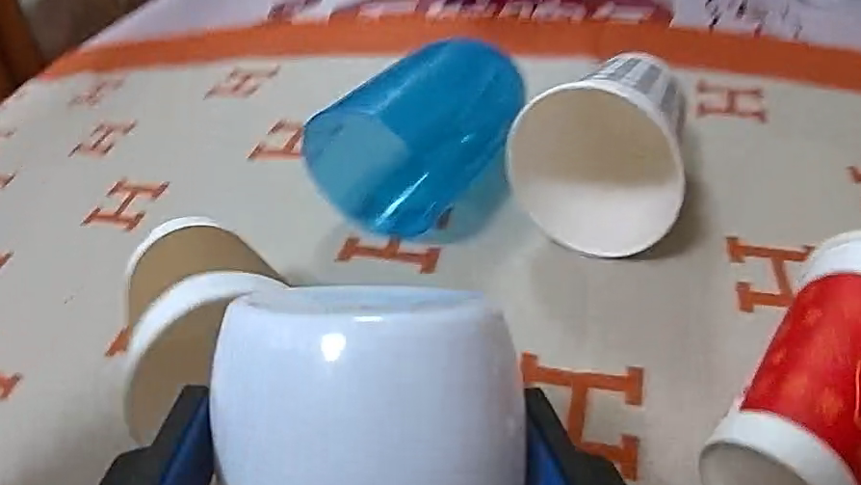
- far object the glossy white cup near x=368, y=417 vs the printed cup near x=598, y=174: printed cup
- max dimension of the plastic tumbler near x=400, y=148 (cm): 11.0
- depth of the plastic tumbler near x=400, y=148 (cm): 22.7
